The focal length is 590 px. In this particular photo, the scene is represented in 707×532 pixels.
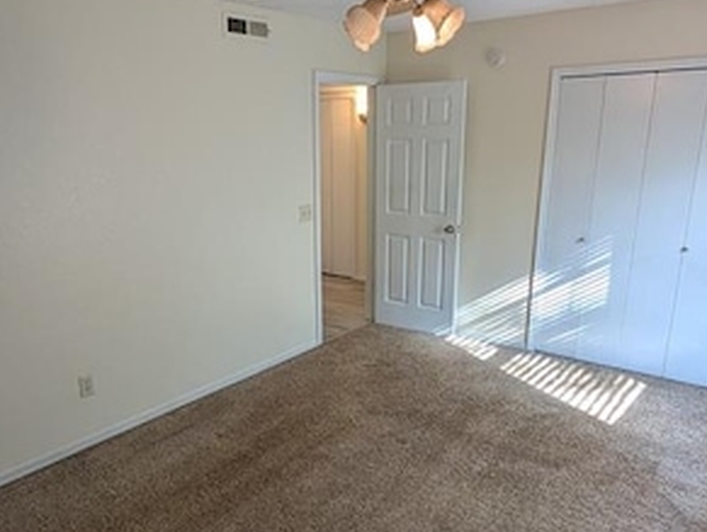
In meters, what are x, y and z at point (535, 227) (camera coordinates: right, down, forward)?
(1.26, -0.25, 4.20)

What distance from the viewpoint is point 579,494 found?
8.58 feet

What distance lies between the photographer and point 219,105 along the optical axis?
343 centimetres

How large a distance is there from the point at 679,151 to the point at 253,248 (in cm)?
263

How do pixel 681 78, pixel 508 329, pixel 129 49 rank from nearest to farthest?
pixel 129 49 < pixel 681 78 < pixel 508 329

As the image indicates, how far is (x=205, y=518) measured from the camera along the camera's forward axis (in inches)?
95.3

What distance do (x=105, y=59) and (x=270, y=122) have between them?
3.72 ft

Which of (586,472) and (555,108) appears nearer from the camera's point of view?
(586,472)

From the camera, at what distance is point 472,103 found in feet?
14.1

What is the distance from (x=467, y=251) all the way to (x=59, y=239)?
287cm

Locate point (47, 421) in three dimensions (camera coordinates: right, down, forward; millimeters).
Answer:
(-1530, 785, 2810)

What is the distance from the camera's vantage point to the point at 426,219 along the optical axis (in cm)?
458

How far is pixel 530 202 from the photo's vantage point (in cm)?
419

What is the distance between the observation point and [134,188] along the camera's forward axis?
120 inches

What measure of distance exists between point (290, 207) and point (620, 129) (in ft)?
7.01

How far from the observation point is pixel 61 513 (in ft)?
8.00

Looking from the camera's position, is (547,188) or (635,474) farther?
(547,188)

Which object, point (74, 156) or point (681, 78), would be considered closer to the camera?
point (74, 156)

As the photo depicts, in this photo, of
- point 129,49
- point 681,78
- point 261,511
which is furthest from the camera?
point 681,78

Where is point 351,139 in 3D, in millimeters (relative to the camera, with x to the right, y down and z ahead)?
(-46, -1282, 6239)

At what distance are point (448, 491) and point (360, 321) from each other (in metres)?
2.52

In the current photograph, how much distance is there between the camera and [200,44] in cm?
328

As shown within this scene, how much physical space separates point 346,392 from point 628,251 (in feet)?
6.64
